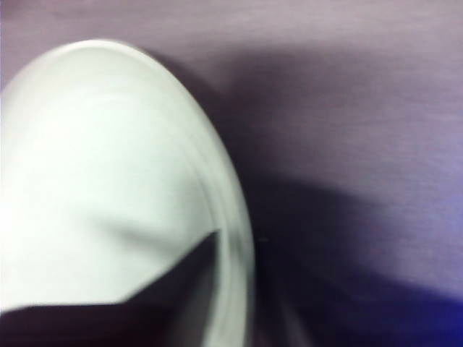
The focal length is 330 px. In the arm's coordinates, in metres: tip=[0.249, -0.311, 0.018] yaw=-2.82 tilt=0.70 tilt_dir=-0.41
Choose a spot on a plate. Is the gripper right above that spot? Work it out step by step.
Plate: at (109, 160)
Spot straight below the gripper: (236, 240)
Gap right in the picture ≈ -0.075 m
Gap up in the picture ≈ 0.038 m
Picture right, in the arm's axes = (cos(yaw), sin(yaw)) = (cos(-2.82), sin(-2.82)) = (-0.949, -0.316)
Picture up, in the arm's axes = (-sin(yaw), cos(yaw)) = (0.316, -0.949)
Move = gap right × picture right + gap up × picture up = -0.075 × (-0.949, -0.316) + 0.038 × (0.316, -0.949) = (0.083, -0.012) m
Target = tip + move = (0.249, -0.311) + (0.083, -0.012) = (0.332, -0.323) m
Distance to move = √(0.083² + (-0.012)²) = 0.084 m
Lined up (within 0.02 m)? 0.084 ≥ 0.02, so no
